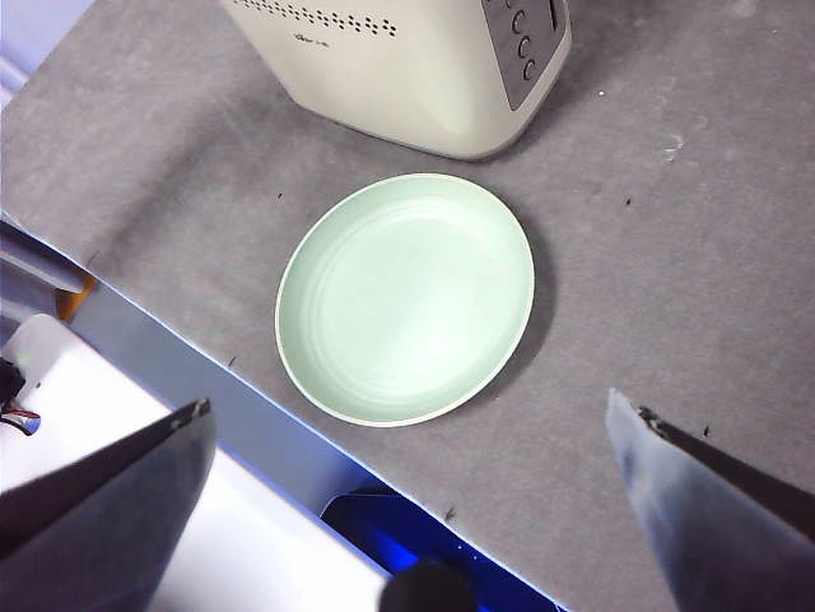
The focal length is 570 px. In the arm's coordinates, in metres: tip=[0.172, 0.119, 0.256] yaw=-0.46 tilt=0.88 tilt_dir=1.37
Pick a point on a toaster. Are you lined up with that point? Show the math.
Toaster: at (446, 77)
Where the gripper would land if it went straight down: (535, 528)
Gap right in the image: about -0.021 m
Gap up in the image: about 0.257 m
Image right, in the arm's axes = (cos(yaw), sin(yaw)) = (cos(-0.46), sin(-0.46)) = (0.896, -0.444)
Image up, in the arm's axes = (-sin(yaw), cos(yaw)) = (0.444, 0.896)
Move = gap right * image right + gap up * image up = -0.021 * (0.896, -0.444) + 0.257 * (0.444, 0.896) = (0.095, 0.240) m
Target = tip + move = (0.172, 0.119) + (0.095, 0.240) = (0.267, 0.359) m
Length of the move = sqrt(0.095^2 + 0.240^2) = 0.258 m
Lined up (within 0.02 m)? 0.258 >= 0.02, so no
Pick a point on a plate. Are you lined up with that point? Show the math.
Plate: at (405, 292)
Where the gripper would land if it went straight down: (535, 528)
Gap right in the image: about -0.082 m
Gap up in the image: about 0.168 m
Image right, in the arm's axes = (cos(yaw), sin(yaw)) = (cos(-0.46), sin(-0.46)) = (0.896, -0.444)
Image up, in the arm's axes = (-sin(yaw), cos(yaw)) = (0.444, 0.896)
Move = gap right * image right + gap up * image up = -0.082 * (0.896, -0.444) + 0.168 * (0.444, 0.896) = (0.001, 0.187) m
Target = tip + move = (0.172, 0.119) + (0.001, 0.187) = (0.173, 0.306) m
Length of the move = sqrt(0.001^2 + 0.187^2) = 0.187 m
Lined up (within 0.02 m)? 0.187 >= 0.02, so no
